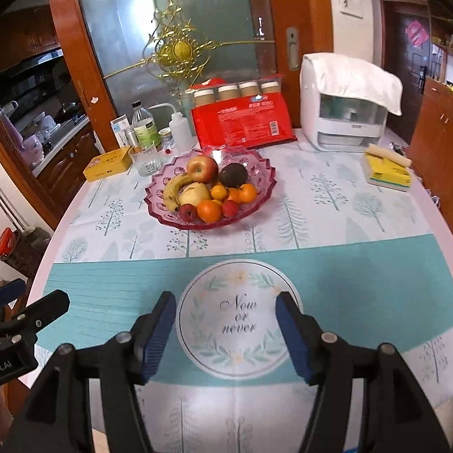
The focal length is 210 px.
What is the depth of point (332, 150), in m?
0.547
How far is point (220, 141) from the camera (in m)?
0.541
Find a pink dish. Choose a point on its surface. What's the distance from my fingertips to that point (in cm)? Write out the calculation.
Where the fingertips would meet: pixel (227, 298), depth ~ 12.9 cm
Pink dish: pixel (260, 172), depth ~ 44.8 cm
Forward = object depth - fingertip depth = 44.8 - 12.9 = 31.9 cm
Right of the fingertips ~ 7.6 cm
Down from the fingertips ~ -18.5 cm
Total distance = sqrt(forward**2 + right**2 + down**2) = sqrt(31.9**2 + 7.6**2 + (-18.5)**2) = 37.7 cm
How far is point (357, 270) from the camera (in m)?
0.332
